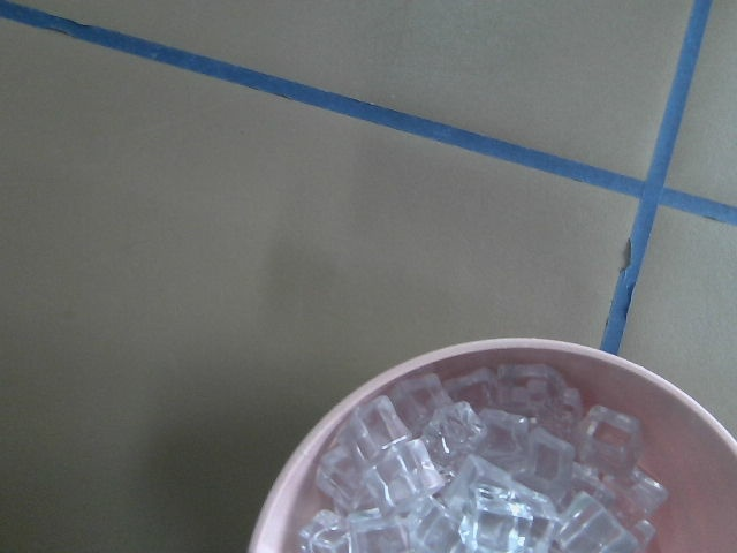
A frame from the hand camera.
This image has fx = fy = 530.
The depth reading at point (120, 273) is 11.6 inches.
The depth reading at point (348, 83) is 11.8 inches.
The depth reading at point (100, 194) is 11.7 inches.
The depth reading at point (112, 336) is 11.5 inches.
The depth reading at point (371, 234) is 11.6 inches.
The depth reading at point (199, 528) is 11.3 inches.
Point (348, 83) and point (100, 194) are 6.0 inches apart.
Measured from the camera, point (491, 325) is 11.5 inches away.
